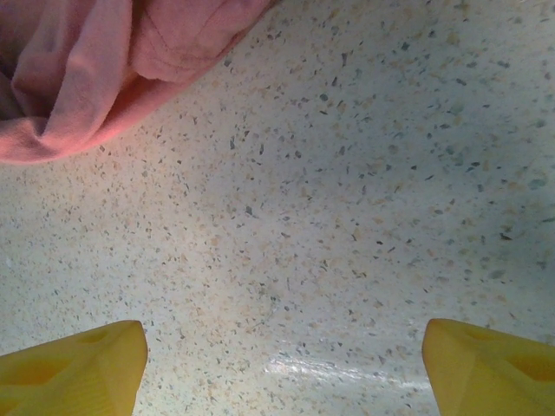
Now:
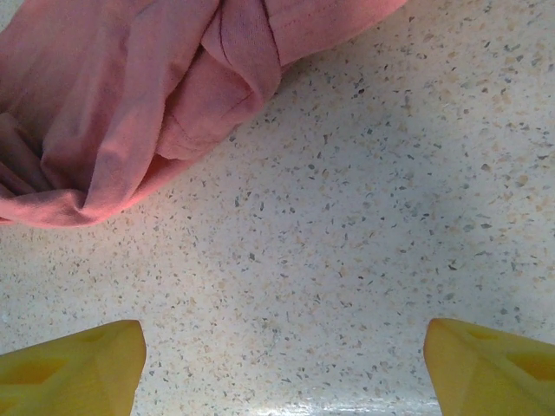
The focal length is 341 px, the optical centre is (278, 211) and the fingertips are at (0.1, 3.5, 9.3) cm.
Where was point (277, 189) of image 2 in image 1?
[280, 127]
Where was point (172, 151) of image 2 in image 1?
[151, 67]
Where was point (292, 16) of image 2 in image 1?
out of view
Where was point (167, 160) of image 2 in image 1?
[148, 82]
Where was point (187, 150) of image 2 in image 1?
[170, 67]
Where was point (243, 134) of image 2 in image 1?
[240, 56]
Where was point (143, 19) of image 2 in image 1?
out of view
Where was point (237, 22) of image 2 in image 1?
out of view
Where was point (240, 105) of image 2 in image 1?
[233, 1]
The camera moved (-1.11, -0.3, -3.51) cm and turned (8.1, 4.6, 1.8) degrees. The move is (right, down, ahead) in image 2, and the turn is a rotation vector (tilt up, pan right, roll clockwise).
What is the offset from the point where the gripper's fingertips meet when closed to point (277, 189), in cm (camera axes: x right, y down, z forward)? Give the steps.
In image 1: (280, 127)
Lens distortion: small
With the camera's turn undone = (280, 127) rotated by (-8.1, -4.6, -1.8) degrees = (251, 177)
Shift in x = 251 - 277 = -26 px
Pixels from centre = 251 - 278 = -27 px
Depth = (focal length · move right - pixels from centre · move ahead) / shift = (341 · (-1.11) - (-27) · (-3.51)) / (-26) = (-378.51 - 94.77) / (-26) = -473.28 / (-26) = 18.2 cm
Right of the camera = (x - centre x) · depth / focal length = (277 - 278) · 18.2 / 341 = -0.1 cm
Down from the camera = (y - centre y) · depth / focal length = (189 - 211) · 18.2 / 341 = -1.2 cm
From the fingertips = (right, down, depth) - fingertips = (-0.1, -1.2, 18.2) - (0.1, 3.5, 9.3) = (-0.2, -4.7, 8.9) cm
Would the fingertips close on that exact spot? no
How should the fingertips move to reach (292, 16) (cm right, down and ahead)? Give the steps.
In image 1: out of view, so can't triangulate
Depth by eye ≈ 13.0 cm
Right of the camera = (x - centre x) · depth / focal length = (292 - 278) · 13.0 / 341 = 0.5 cm
Down from the camera = (y - centre y) · depth / focal length = (16 - 211) · 13.0 / 341 = -7.4 cm
From the fingertips = (right, down, depth) - fingertips = (0.5, -7.4, 13.0) - (0.1, 3.5, 9.3) = (0.4, -10.9, 3.7) cm
Would the fingertips close on that exact spot? no
